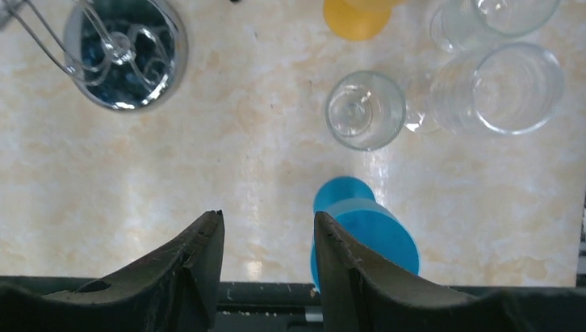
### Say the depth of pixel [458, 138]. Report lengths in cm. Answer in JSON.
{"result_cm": 41.1}

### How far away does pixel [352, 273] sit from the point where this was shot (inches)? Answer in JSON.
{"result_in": 3.3}

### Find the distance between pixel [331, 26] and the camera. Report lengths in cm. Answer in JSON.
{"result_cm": 39.6}

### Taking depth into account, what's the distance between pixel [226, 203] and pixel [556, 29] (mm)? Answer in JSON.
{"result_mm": 419}

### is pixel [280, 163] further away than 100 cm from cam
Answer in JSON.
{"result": false}

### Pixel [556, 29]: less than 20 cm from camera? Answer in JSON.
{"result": false}

